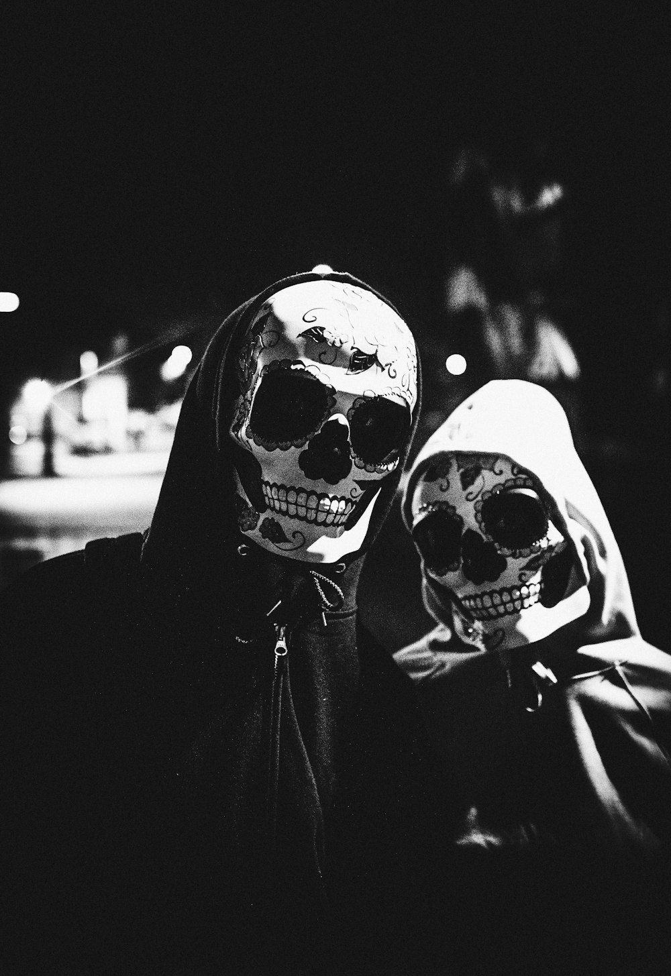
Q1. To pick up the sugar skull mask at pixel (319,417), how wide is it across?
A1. 149 millimetres.

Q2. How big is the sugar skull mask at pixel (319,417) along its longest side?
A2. 236 millimetres.

